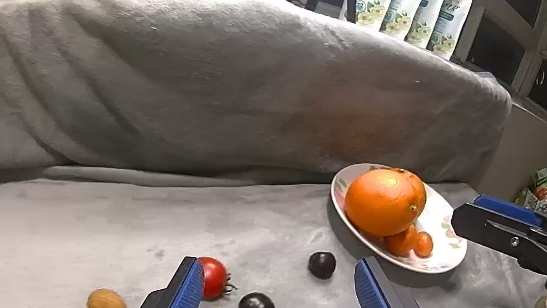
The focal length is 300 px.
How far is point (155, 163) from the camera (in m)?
0.304
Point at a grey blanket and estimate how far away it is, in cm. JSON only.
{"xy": [210, 82], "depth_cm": 25.6}
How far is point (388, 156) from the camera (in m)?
0.398
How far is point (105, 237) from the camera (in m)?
0.235
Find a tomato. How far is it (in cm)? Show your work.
Position in the image: (215, 275)
Endpoints: (215, 258), (219, 297)
Size in the image = sqrt((219 - 215)**2 + (297 - 258)**2) = 39 px
True size ~ 3.0 cm
Distance = focal length * true size / size in the image = 300 * 3.0 / 39 = 23.1 cm
